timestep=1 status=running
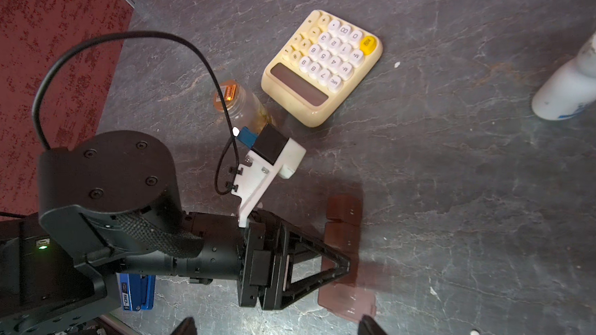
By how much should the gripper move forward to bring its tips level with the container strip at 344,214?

6.3in

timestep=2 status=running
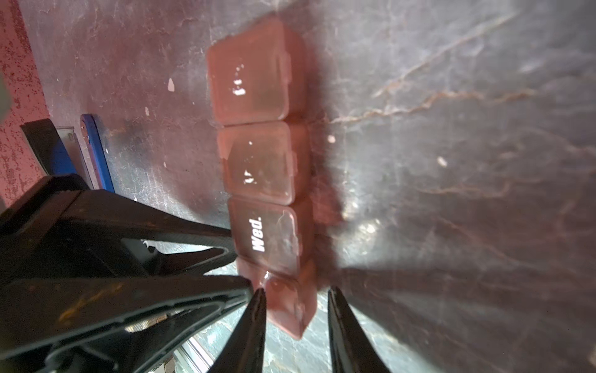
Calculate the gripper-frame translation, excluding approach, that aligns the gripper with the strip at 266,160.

Left by 0.4in; up by 2.3in

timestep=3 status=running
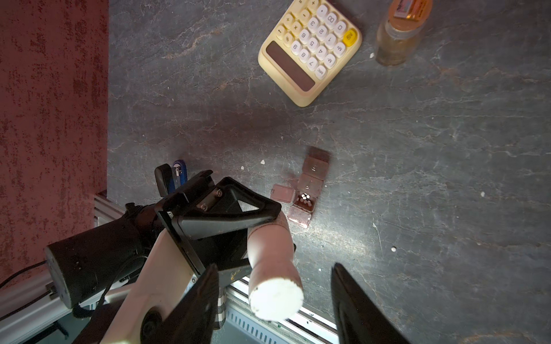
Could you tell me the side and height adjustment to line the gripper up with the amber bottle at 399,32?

Right by 5.3in; up by 4.5in

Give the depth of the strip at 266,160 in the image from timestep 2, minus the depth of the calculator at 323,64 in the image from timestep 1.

-9.0in

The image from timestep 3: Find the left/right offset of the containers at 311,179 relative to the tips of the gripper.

Right by 2.7in

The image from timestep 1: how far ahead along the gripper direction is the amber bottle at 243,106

9.0in

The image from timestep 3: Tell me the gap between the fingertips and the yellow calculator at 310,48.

12.2in

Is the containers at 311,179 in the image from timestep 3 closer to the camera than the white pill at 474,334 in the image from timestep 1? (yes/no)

No

